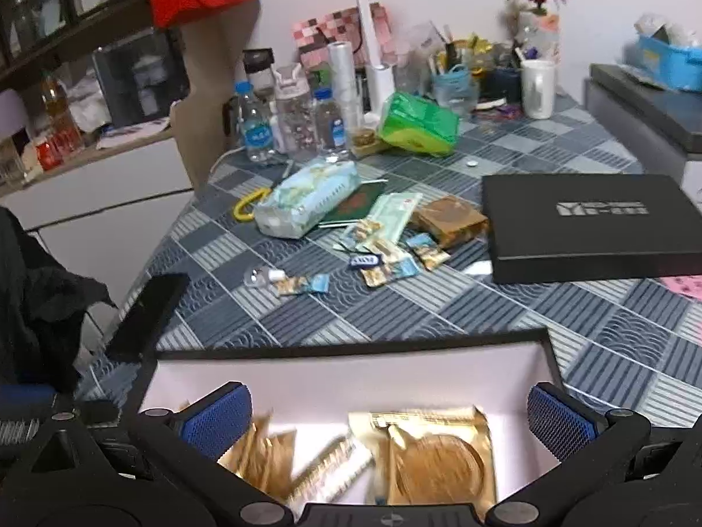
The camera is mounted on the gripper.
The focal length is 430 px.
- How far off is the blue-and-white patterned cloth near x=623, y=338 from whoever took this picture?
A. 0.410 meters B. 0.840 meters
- A.
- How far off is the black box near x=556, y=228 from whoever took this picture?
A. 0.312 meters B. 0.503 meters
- B.
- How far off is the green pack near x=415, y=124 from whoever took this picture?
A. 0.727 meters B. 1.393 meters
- A.
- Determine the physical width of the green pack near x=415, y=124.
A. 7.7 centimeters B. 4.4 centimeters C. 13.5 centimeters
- C.
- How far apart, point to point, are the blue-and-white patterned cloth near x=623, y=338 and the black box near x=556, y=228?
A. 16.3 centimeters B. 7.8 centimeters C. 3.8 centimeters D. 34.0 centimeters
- A.
